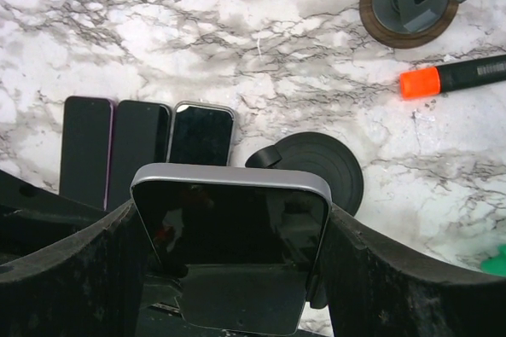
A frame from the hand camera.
Q1. Trimming the image upward from its lower edge, which of the orange-capped marker @ (472, 72) or the phone @ (87, 125) is the last to be trimmed off?
A1. the orange-capped marker

Q2. If motion from the phone @ (87, 125)'s position to the orange-capped marker @ (472, 72)'s position continued one more equal step, would it end up to the right or left of the orange-capped marker @ (472, 72)?
A2. right

Q3. After a horizontal flip of the picture, which one should I tell a viewer is the rightmost, the brown disc @ (396, 40) or the orange-capped marker @ (472, 72)?
A3. the brown disc

Q4. If only the gripper can be moved, which way, right or left, should it go in the camera image to line up with the phone @ (87, 125)?
A4. left

Q5. Suppose the image is a map with north at the bottom. Is the phone @ (87, 125) north of the orange-capped marker @ (472, 72)?
A5. yes

